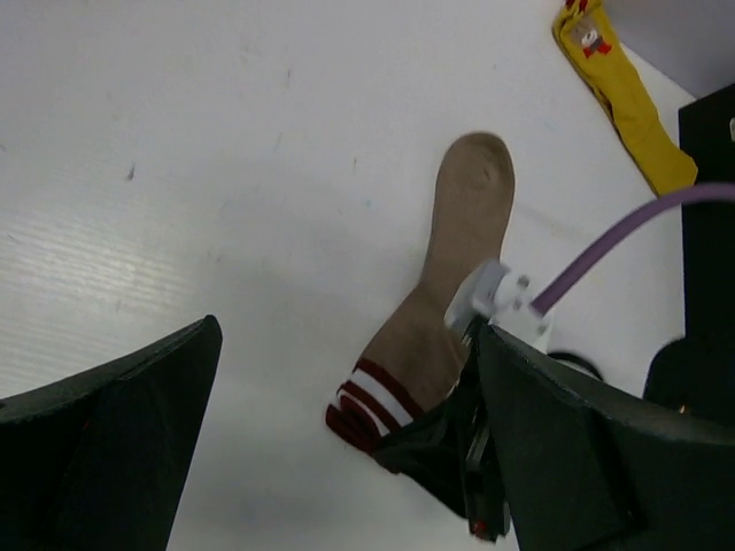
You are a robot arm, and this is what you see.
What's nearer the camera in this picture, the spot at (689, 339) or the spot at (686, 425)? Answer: The spot at (686, 425).
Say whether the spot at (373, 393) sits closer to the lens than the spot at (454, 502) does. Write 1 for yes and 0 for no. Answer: 0
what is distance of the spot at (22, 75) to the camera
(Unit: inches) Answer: About 10.9 inches.
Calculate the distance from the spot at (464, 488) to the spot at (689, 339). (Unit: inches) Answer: About 5.5 inches.
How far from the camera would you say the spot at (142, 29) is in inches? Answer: About 12.3 inches.
